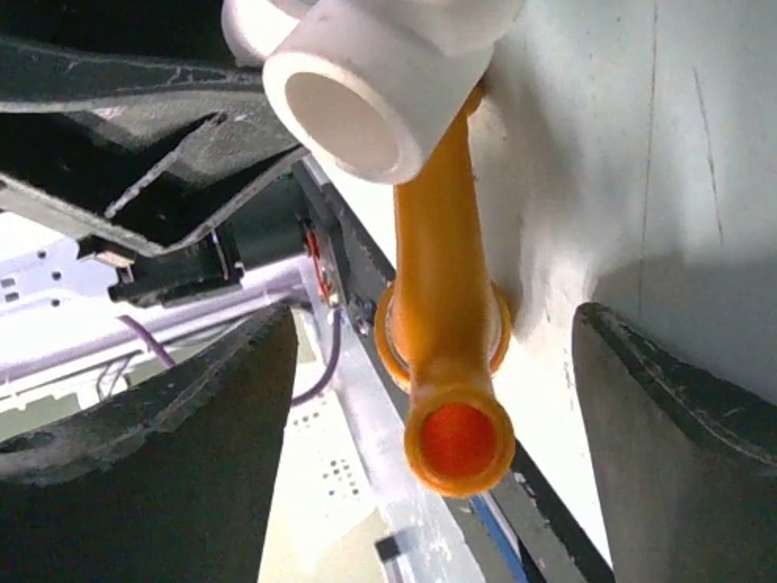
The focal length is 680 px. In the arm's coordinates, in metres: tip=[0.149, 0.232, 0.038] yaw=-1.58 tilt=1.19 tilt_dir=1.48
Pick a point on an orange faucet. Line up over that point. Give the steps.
Orange faucet: pixel (440, 320)
Going straight down, the gripper lands at: (431, 317)
Gap right in the image ~ 0.004 m
Gap up in the image ~ 0.003 m
Image right, in the arm's axes = (cos(yaw), sin(yaw)) = (cos(-1.58), sin(-1.58)) = (-0.009, -1.000)
Image up, in the arm's axes = (-sin(yaw), cos(yaw)) = (1.000, -0.009)
Move = gap right * image right + gap up * image up = 0.004 * (-0.009, -1.000) + 0.003 * (1.000, -0.009) = (0.003, -0.004) m
New position = tip + move = (0.149, 0.232) + (0.003, -0.004) = (0.152, 0.228) m
Distance to move = sqrt(0.003**2 + (-0.004)**2) = 0.005 m
Lined up before moving (within 0.02 m)? 0.005 < 0.02, so yes
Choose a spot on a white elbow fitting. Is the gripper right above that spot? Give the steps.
White elbow fitting: pixel (381, 61)
Going straight down, the gripper lands at: (431, 317)
Gap right in the image ~ -0.010 m
Gap up in the image ~ 0.060 m
Image right, in the arm's axes = (cos(yaw), sin(yaw)) = (cos(-1.58), sin(-1.58)) = (-0.009, -1.000)
Image up, in the arm's axes = (-sin(yaw), cos(yaw)) = (1.000, -0.009)
Move = gap right * image right + gap up * image up = -0.010 * (-0.009, -1.000) + 0.060 * (1.000, -0.009) = (0.060, 0.009) m
New position = tip + move = (0.149, 0.232) + (0.060, 0.009) = (0.209, 0.241) m
Distance to move = sqrt(0.060**2 + 0.009**2) = 0.061 m
Lined up (within 0.02 m)? 0.061 >= 0.02, so no
